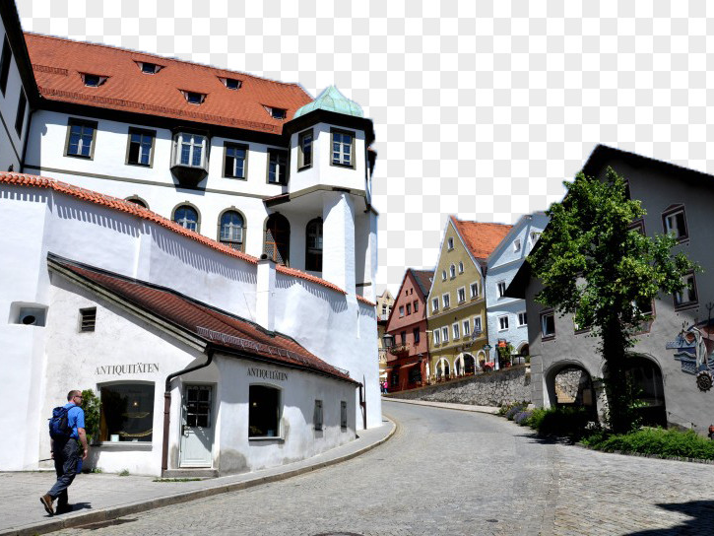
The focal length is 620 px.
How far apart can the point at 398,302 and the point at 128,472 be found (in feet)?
161

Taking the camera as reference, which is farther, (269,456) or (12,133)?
(12,133)

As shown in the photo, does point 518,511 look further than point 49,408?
No

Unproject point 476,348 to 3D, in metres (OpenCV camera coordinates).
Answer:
(9.27, 6.24, 48.12)

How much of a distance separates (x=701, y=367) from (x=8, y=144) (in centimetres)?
2796

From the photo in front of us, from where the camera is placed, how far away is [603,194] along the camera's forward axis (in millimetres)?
21768

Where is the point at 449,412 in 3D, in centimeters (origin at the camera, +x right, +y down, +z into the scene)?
(532, 828, 3558)

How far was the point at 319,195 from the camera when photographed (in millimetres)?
31961

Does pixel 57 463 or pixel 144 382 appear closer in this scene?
pixel 57 463

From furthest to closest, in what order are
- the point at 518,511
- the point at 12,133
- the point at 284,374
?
the point at 12,133 → the point at 284,374 → the point at 518,511

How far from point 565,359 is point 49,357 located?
779 inches

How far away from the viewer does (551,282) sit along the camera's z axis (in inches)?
844

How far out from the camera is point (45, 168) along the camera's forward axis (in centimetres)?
2949

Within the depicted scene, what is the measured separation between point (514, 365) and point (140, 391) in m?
26.7

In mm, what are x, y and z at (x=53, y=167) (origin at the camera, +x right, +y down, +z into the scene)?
(-14232, -4694, 29651)

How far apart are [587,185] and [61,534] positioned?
19174 mm

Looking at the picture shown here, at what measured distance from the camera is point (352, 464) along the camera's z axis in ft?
56.9

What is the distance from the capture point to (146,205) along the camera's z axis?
31102 millimetres

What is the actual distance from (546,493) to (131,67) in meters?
34.3

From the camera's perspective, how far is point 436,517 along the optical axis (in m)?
9.11

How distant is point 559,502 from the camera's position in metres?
10.2

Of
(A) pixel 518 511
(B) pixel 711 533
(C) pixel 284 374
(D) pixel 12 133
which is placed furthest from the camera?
(D) pixel 12 133

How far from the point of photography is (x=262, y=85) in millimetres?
40416
